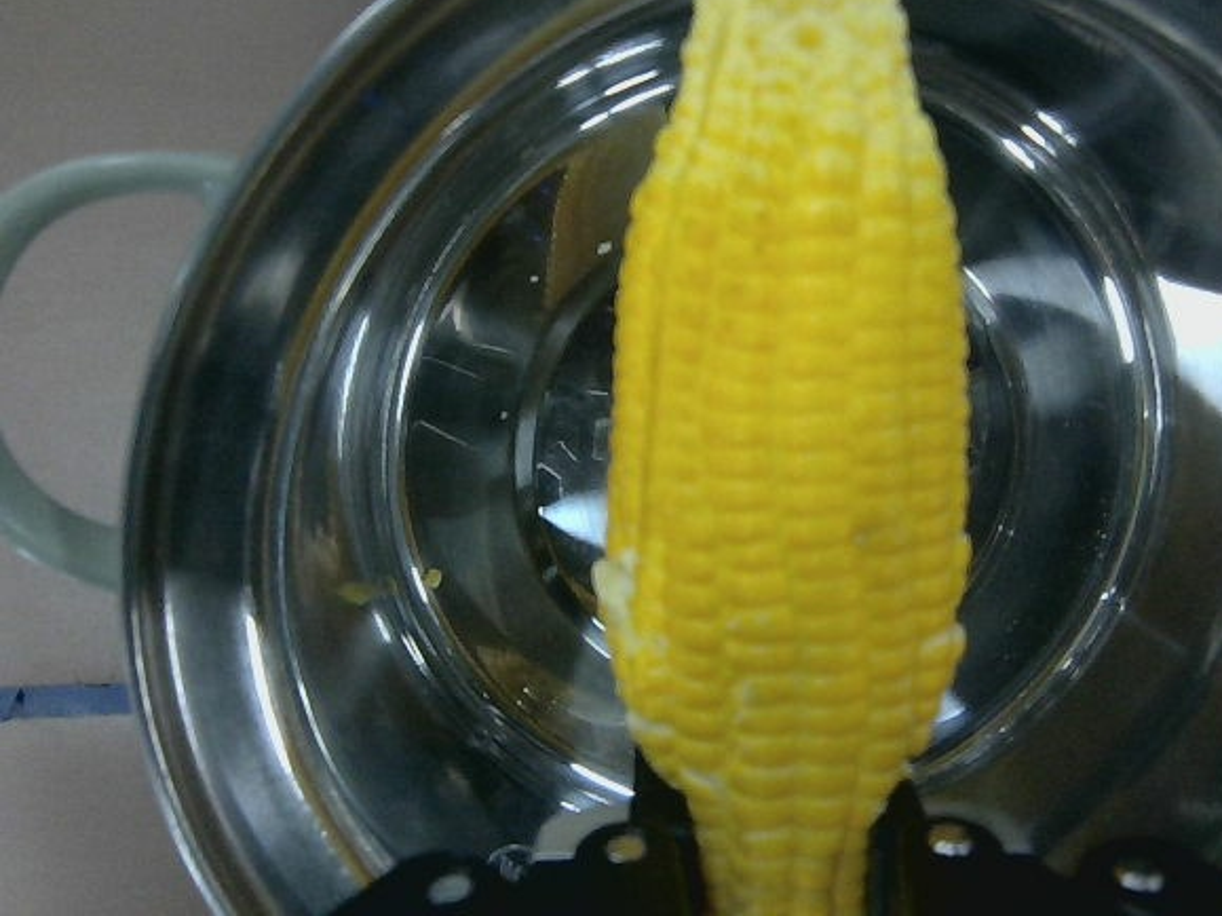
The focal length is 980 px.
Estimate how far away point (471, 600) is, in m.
0.243
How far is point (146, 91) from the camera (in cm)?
25.0
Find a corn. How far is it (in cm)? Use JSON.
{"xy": [781, 577], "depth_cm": 11.4}
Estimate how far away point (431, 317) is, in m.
0.219
